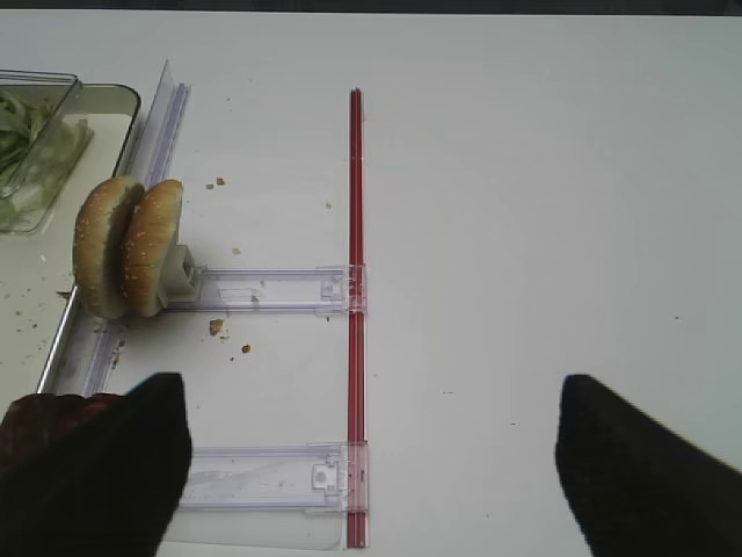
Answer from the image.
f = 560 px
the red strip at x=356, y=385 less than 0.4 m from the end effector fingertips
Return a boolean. true
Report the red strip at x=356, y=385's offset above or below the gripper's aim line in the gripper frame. down by 0.134 m
